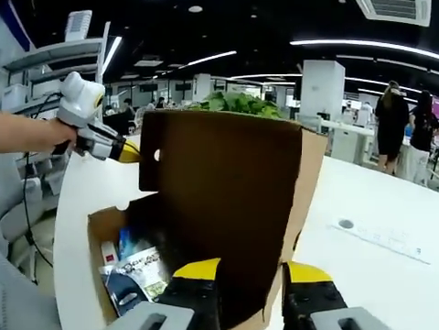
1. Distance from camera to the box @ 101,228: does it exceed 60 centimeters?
No.
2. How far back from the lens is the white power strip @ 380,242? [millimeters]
292 millimeters.
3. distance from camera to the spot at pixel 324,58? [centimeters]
430.4 centimeters.
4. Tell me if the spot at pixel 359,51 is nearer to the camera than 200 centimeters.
No.
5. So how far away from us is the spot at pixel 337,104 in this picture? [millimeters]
4553 millimeters.
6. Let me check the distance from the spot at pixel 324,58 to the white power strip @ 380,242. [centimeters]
575.0 centimeters.
